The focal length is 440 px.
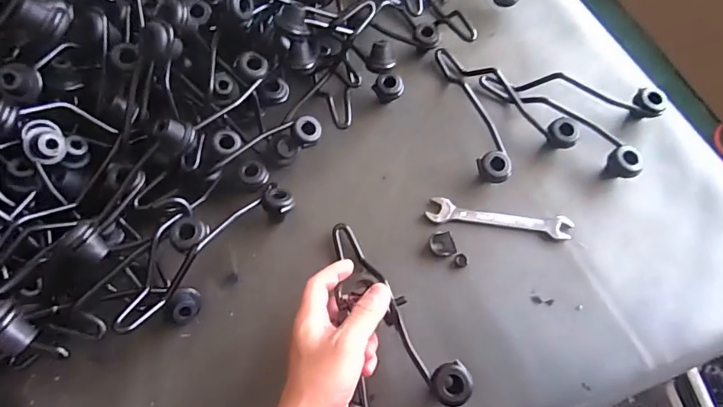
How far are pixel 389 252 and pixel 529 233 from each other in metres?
0.146

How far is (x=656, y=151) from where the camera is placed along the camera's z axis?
49.0cm

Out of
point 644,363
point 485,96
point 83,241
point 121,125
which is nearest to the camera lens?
point 83,241

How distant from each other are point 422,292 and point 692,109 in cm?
150.5

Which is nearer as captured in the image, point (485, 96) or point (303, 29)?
point (303, 29)

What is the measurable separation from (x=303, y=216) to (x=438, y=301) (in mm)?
165

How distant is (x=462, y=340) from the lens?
41.2 cm

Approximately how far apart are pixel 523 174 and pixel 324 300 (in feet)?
0.857

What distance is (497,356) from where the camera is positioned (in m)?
0.404

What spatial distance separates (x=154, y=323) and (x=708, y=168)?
602 millimetres

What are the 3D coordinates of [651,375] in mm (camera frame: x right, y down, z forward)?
(255, 151, 387)

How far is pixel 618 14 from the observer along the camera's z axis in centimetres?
171.3

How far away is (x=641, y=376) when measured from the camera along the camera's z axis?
387 mm

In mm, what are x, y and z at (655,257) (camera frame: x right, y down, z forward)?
(293, 54, 439)

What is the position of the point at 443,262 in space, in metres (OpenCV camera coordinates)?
(0.083, 0.059, 0.445)

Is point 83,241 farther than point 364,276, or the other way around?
point 364,276

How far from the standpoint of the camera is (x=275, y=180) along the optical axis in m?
0.491

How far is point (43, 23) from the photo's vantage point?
1.177 ft

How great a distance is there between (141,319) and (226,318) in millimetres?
85

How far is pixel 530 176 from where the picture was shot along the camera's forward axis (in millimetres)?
479

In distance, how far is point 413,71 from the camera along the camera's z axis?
0.570 metres

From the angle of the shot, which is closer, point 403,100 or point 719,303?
point 719,303

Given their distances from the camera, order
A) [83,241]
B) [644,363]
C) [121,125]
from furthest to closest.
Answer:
1. [121,125]
2. [644,363]
3. [83,241]
